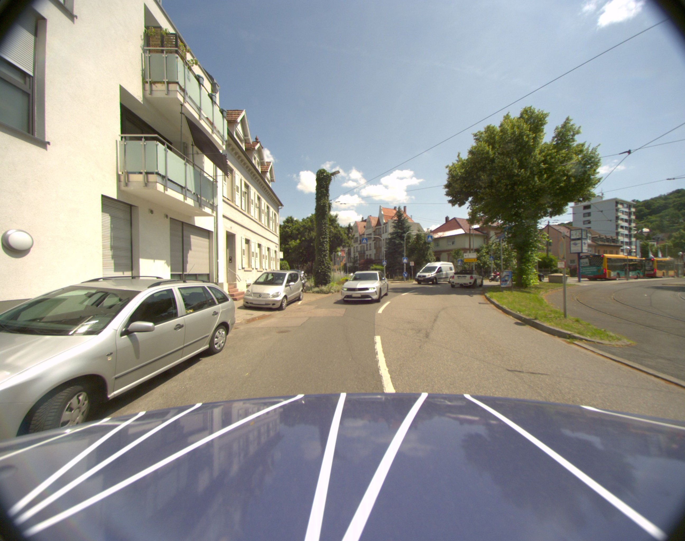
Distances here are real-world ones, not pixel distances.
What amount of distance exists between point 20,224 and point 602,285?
33.3 metres

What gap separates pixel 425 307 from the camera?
32.1 ft

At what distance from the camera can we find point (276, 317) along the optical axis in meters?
9.09

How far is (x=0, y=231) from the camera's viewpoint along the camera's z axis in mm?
4068

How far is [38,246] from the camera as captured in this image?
4.60 meters

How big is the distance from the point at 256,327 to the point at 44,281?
14.5 feet

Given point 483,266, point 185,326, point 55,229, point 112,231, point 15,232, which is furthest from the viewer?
point 483,266

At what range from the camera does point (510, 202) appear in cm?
1512

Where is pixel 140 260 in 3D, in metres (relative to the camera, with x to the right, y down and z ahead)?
(-5.89, -0.37, 6.97)

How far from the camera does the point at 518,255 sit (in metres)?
15.9

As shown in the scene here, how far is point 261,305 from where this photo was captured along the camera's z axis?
9407 millimetres

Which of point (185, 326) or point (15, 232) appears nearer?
point (185, 326)

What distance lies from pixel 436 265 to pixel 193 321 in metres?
23.2

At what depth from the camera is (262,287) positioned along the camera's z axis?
397 inches

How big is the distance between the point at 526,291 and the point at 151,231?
60.1 feet

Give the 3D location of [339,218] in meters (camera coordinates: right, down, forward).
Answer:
(-0.80, -9.54, 41.85)

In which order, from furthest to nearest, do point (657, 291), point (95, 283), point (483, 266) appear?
point (483, 266) > point (657, 291) > point (95, 283)

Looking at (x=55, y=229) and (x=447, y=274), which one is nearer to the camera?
(x=55, y=229)

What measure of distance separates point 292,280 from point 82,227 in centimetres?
704

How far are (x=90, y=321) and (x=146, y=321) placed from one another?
801 millimetres

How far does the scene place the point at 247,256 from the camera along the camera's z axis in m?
15.9

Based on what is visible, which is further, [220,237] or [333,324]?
[220,237]

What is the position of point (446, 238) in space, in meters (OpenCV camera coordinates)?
(17.73, -5.99, 41.63)
